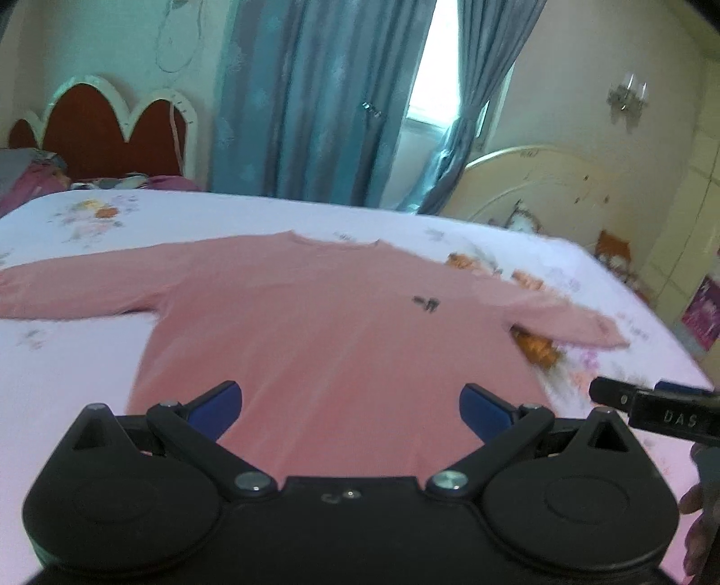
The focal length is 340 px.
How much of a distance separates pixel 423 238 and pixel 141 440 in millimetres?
694

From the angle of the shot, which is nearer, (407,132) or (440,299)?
(440,299)

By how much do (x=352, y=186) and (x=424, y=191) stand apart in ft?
1.173

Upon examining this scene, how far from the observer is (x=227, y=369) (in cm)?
31.7

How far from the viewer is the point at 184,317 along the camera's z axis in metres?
0.361

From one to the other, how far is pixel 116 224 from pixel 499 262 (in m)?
0.820

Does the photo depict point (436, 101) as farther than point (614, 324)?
Yes

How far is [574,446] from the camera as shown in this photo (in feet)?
0.212

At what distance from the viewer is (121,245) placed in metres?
0.465

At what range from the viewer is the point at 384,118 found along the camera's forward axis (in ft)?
4.341

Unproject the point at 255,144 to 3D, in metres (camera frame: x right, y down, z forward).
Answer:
(-0.435, -0.724, 1.348)

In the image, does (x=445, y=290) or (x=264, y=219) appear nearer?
(x=445, y=290)

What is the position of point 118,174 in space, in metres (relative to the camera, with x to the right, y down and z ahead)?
(-1.206, -0.671, 1.317)

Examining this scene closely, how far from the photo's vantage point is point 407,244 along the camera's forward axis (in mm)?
674

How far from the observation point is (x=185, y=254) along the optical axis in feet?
1.558

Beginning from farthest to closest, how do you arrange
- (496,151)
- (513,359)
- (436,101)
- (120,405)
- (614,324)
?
(496,151)
(436,101)
(614,324)
(513,359)
(120,405)

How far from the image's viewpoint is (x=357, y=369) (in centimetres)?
36.1

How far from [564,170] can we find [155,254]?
2.005 metres

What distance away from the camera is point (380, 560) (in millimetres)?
41

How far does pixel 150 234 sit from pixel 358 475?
522mm

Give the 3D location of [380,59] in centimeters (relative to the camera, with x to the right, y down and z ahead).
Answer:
(12.4, -107.1, 117.3)

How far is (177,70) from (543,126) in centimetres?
191.5

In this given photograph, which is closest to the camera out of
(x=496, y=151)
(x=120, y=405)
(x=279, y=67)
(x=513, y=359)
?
(x=120, y=405)
